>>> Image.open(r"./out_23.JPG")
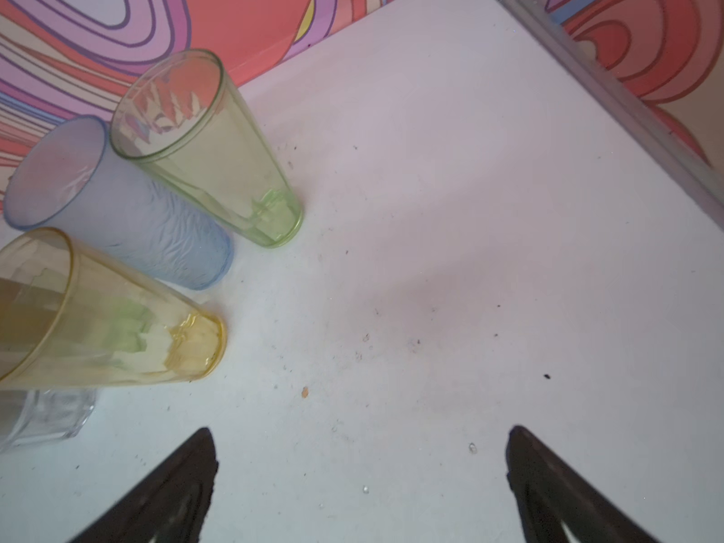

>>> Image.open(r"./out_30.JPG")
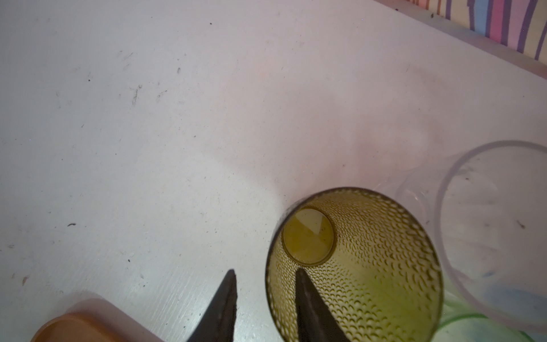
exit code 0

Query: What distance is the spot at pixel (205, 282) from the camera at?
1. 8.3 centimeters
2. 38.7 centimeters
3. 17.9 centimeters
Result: 3. 17.9 centimeters
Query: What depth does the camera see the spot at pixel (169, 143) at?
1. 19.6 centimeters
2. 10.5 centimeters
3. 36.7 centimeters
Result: 1. 19.6 centimeters
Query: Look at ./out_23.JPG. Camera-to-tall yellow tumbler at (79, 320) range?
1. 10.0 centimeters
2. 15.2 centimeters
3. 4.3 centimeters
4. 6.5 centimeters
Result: 2. 15.2 centimeters
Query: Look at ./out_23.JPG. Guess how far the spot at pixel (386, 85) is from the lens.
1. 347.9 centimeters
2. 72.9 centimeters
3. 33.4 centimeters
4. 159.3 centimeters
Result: 3. 33.4 centimeters
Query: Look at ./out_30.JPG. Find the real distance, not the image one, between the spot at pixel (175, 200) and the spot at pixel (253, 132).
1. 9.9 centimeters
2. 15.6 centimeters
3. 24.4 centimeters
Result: 1. 9.9 centimeters
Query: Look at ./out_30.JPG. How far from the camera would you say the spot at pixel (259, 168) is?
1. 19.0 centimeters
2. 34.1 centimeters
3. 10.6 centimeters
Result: 1. 19.0 centimeters
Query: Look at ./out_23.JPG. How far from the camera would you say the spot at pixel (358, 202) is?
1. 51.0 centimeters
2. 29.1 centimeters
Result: 2. 29.1 centimeters
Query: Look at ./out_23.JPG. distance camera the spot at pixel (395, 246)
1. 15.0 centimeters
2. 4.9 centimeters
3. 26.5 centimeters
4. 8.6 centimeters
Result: 3. 26.5 centimeters
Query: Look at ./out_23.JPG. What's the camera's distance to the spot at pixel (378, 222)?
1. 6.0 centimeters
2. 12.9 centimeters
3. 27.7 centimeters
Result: 3. 27.7 centimeters
